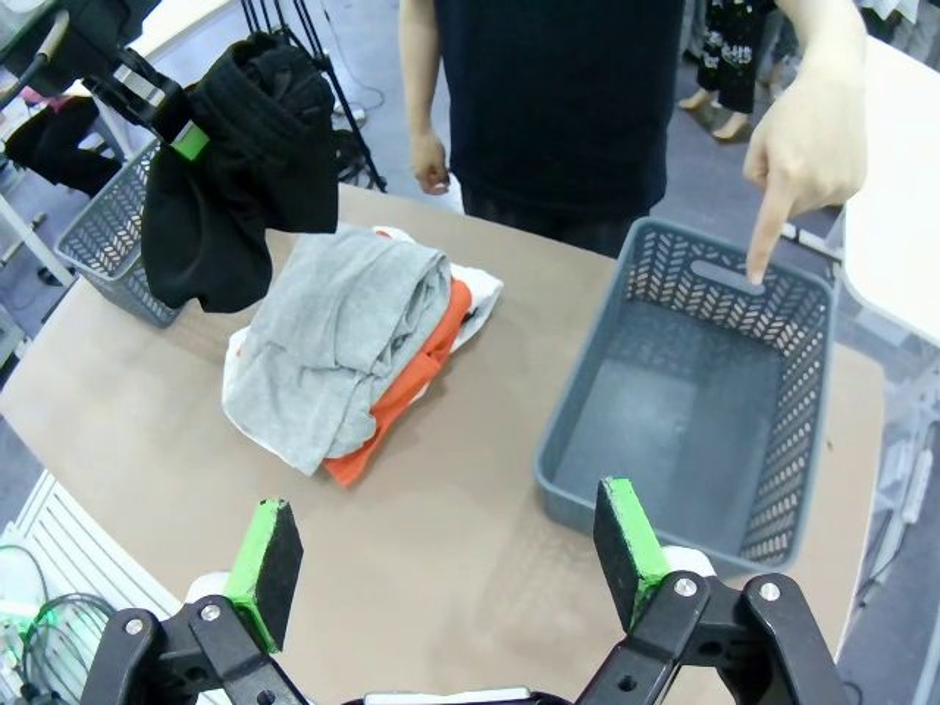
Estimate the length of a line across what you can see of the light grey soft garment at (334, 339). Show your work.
True span: about 24.2 cm
Edges: (271, 448), (393, 240)
Span in pixels = sqrt((393 - 271)^2 + (448 - 240)^2) = 241 px
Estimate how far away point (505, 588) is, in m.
0.469
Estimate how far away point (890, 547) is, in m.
1.156
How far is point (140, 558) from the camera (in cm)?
50.4
